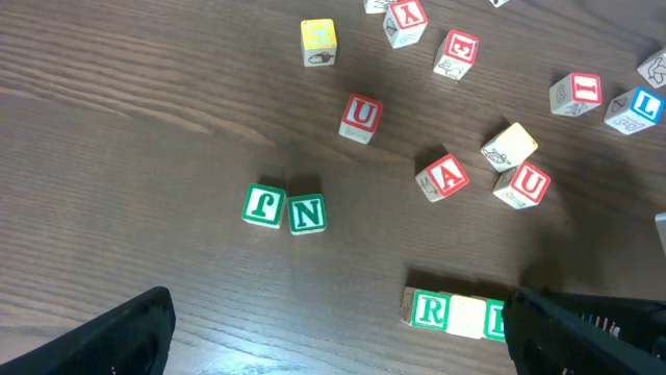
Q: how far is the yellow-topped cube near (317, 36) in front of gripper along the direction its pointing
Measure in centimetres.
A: The forward offset of the yellow-topped cube near (317, 36) from the gripper's fingertips along the tool axis is 26.4 cm.
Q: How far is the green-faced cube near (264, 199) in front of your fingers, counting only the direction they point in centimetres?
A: Depth-wise, along the approach, the green-faced cube near (264, 199) lies in front of the fingers by 17.0 cm.
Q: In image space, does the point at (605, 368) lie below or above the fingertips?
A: In the 2D image, the point at (605, 368) is below the fingertips.
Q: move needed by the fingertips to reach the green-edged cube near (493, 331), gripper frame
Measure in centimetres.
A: For the tool tip to get to the green-edged cube near (493, 331), move it 12.7 cm right, 14.9 cm down and 12.0 cm forward.
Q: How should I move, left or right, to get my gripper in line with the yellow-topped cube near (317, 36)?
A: To bring the tool in line with the yellow-topped cube near (317, 36), nudge it left.
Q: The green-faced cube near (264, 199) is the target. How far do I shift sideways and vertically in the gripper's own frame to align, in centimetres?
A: In the tool frame, pointing the fingers straight at the green-faced cube near (264, 199) calls for a shift of 5.6 cm left and 5.6 cm down.
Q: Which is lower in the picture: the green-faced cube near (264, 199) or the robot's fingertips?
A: The robot's fingertips are lower in the picture.
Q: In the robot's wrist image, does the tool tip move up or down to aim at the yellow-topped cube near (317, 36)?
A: In this camera frame, the fingers aim at the yellow-topped cube near (317, 36) once they move up.
